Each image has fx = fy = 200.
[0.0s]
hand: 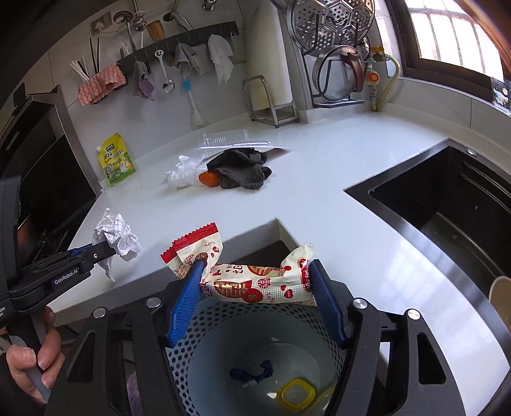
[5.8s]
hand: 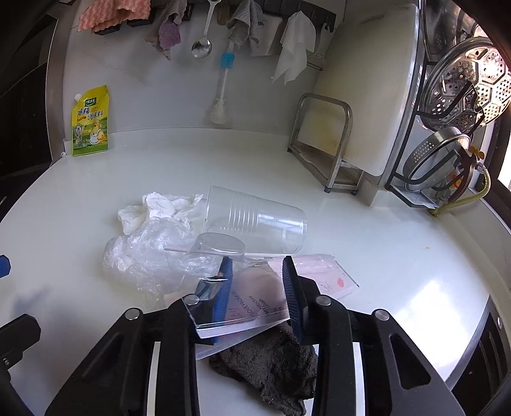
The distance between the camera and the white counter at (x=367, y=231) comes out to 273 mm.
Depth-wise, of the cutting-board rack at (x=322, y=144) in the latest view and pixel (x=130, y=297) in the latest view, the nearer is pixel (x=130, y=297) in the latest view.
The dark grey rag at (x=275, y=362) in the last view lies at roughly 109 mm from the camera.
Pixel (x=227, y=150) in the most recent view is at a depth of 443 mm.
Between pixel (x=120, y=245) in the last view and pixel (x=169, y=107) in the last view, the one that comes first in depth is pixel (x=120, y=245) in the last view.
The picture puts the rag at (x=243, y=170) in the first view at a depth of 319 mm.
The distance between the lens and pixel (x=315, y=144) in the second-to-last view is 369 mm.
